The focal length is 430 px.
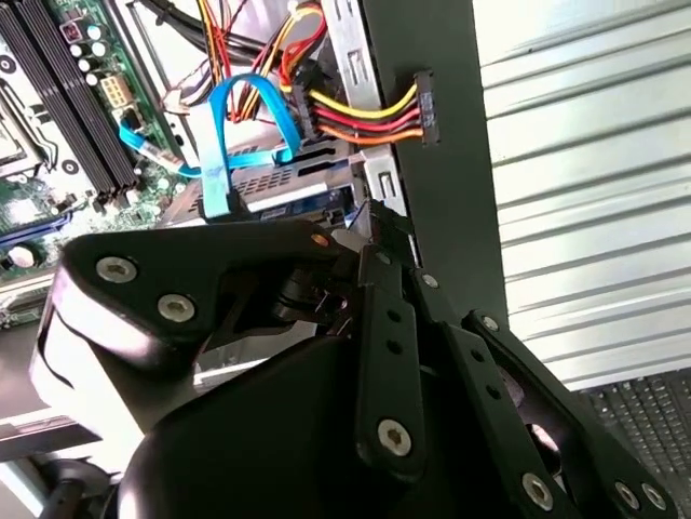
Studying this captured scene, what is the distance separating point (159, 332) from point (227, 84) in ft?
0.40

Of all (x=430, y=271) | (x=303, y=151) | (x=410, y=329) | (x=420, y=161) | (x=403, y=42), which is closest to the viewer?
(x=410, y=329)

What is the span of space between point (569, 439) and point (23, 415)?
284 millimetres

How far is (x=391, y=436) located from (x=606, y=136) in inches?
14.30

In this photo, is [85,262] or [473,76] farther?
[473,76]

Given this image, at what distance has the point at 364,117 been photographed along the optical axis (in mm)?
153

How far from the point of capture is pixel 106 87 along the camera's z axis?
28.5cm

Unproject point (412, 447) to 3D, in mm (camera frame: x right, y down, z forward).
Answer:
(10, 29, 65)

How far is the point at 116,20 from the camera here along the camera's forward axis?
0.915 feet

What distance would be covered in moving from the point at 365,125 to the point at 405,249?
1.94 inches

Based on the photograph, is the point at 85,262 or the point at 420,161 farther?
the point at 420,161

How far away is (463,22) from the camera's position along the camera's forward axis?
14.2 cm

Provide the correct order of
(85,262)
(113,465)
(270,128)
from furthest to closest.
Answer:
(113,465) > (270,128) > (85,262)

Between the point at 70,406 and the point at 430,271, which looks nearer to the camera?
the point at 70,406

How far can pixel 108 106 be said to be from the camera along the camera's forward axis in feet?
0.99

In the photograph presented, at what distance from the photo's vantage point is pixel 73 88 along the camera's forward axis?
29.0 centimetres

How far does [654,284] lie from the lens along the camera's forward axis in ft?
1.35

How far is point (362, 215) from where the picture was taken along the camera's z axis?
0.16 m

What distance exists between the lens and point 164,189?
333mm

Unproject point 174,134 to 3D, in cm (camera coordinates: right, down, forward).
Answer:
(-12.8, -9.3, 32.1)

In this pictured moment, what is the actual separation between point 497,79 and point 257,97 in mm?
181

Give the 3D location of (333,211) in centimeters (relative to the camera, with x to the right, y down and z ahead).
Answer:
(-0.5, -2.1, 20.0)
